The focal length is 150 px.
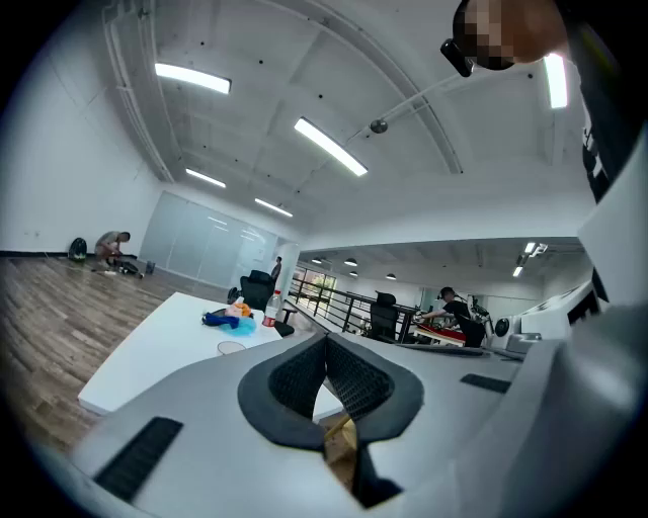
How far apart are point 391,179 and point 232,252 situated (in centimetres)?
510.8

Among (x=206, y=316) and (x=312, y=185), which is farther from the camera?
(x=312, y=185)

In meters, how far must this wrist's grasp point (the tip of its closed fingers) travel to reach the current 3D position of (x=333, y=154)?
2.388

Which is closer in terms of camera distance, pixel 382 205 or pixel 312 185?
pixel 382 205

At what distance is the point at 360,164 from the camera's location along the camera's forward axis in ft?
6.634

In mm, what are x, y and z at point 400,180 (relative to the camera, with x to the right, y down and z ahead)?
(1663, -1746, 3007)

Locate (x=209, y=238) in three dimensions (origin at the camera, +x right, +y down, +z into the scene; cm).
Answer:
(-374.3, -65.2, 419.2)

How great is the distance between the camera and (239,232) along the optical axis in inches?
188.54

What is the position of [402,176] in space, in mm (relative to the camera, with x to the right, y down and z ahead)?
(1678, -1805, 2920)

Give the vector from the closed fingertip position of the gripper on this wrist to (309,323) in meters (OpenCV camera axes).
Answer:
(-0.438, 1.629, 3.666)

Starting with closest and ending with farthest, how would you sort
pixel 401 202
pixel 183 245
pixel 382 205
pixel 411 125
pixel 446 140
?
pixel 446 140, pixel 411 125, pixel 401 202, pixel 382 205, pixel 183 245

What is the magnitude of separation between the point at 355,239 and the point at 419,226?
5.222 feet

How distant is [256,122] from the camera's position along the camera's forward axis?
7.872 ft

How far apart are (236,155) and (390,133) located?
154.88 inches

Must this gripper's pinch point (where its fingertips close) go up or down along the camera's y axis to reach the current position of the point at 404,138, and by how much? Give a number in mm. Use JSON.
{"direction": "up", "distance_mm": 2128}

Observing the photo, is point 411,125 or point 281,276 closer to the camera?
point 411,125

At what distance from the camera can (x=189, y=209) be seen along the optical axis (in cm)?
383.6

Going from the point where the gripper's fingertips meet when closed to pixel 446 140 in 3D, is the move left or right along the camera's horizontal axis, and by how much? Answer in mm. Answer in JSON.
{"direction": "right", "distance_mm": 1742}

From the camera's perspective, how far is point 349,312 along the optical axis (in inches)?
130.19

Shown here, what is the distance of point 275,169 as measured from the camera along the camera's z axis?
390.2 cm

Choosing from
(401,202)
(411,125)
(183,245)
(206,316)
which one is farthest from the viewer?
(183,245)

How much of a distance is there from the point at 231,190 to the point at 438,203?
19.685 feet

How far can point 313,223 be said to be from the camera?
5.793 meters

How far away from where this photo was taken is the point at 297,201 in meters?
5.306

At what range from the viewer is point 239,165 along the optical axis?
3.918 metres

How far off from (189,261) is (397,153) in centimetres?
611.5

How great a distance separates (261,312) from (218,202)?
5133 mm
